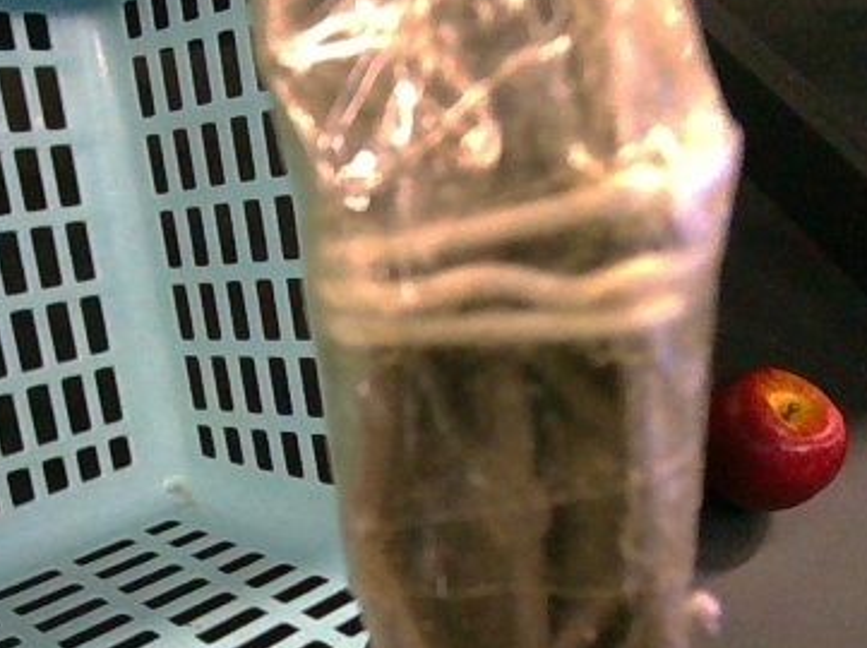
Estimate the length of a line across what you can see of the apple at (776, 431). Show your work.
Real size ≈ 8.8 cm
Edge pixels: (776, 368), (776, 510)
Size in pixels = 510 - 368 = 142 px
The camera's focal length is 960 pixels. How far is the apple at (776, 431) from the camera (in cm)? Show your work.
Depth = focal length · real size / size in pixels = 960 · 8.8 / 142 = 59.5 cm
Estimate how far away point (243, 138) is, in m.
0.30
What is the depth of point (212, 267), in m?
0.33
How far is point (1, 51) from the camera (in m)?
0.30
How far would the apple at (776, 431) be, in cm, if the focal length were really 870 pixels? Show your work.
Depth = focal length · real size / size in pixels = 870 · 8.8 / 142 = 53.9 cm
